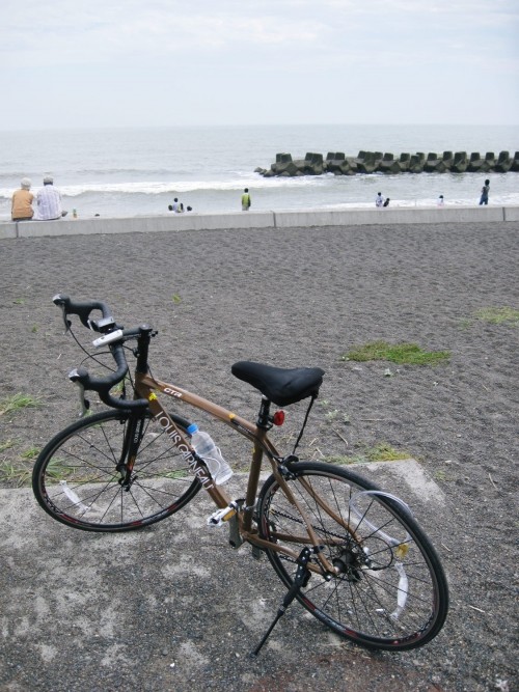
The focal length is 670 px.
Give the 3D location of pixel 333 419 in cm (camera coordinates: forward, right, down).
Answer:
(508, 56, 56)

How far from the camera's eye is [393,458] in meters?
4.42

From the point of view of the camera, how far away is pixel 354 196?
1727 inches

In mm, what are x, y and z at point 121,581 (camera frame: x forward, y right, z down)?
(3232, -661, 1132)

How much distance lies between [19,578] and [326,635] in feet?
4.87

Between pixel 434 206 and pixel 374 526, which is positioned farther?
pixel 434 206

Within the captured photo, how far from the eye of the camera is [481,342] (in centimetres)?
682

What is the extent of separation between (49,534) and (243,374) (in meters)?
1.55

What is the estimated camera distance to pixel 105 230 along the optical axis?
13477mm

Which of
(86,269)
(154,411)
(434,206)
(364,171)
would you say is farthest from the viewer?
(364,171)

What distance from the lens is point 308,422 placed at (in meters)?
5.05

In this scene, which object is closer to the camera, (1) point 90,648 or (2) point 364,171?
(1) point 90,648

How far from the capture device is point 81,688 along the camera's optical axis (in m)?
2.63

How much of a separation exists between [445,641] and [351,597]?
0.44m

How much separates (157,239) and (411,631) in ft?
35.2

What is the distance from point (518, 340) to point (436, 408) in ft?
6.90

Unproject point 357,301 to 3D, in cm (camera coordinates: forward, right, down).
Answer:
(851, 124, -56)

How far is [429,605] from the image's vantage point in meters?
3.04

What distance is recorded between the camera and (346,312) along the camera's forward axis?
26.3ft

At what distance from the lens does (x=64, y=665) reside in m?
2.75

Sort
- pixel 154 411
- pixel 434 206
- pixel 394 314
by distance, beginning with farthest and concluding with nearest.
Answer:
pixel 434 206, pixel 394 314, pixel 154 411

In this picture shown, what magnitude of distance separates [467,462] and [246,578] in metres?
1.85

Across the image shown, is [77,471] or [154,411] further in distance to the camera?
[77,471]
